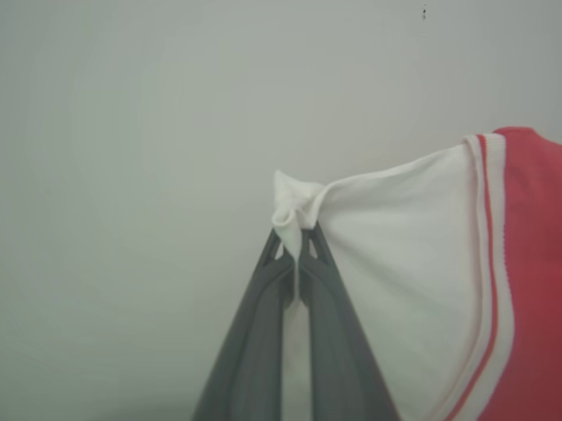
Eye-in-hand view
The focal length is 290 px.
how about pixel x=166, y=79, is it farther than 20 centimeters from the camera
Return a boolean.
True
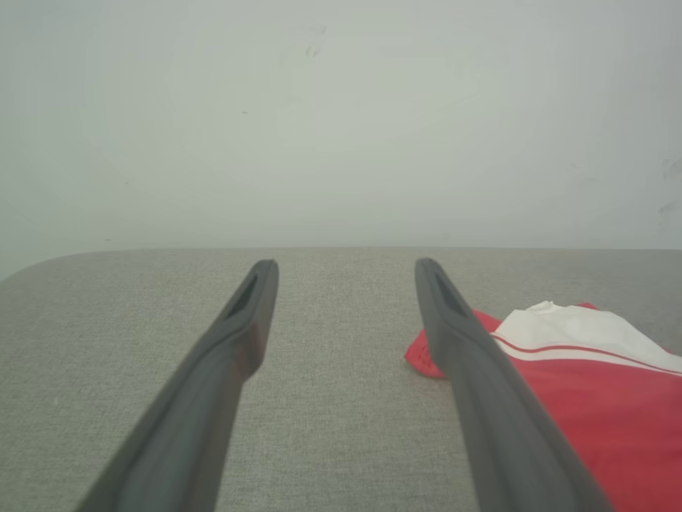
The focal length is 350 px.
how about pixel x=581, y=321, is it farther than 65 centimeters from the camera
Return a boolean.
False
